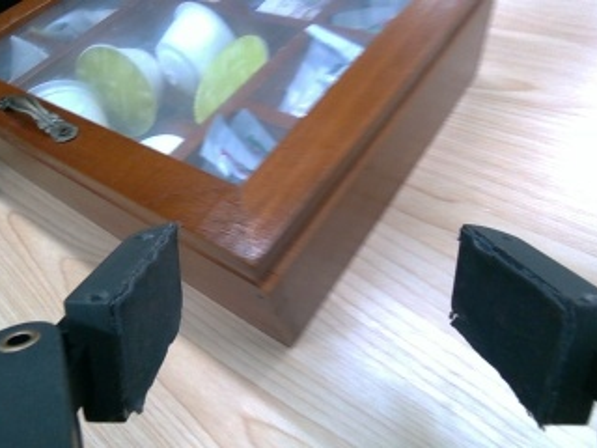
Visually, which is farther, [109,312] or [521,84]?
[521,84]

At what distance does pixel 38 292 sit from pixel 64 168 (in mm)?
73

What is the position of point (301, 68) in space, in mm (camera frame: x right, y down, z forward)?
(1, -71, 185)

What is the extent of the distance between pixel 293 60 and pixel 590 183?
14.6cm

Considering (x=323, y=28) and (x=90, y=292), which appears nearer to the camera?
(x=90, y=292)

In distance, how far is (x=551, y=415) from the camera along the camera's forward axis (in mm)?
71

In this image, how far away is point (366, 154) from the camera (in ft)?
0.481

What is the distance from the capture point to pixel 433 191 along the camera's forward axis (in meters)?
0.195

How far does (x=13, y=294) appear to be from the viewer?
0.195 meters

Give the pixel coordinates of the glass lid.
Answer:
[170, 75]

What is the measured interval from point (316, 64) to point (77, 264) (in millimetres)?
152

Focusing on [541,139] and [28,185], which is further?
[28,185]

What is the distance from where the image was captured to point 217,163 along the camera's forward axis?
0.516ft

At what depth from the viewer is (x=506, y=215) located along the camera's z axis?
0.598ft

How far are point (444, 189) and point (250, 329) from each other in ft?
0.365

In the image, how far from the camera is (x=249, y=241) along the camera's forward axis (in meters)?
0.119

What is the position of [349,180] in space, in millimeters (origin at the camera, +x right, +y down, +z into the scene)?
(18, -15, 142)

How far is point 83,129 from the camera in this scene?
0.534ft
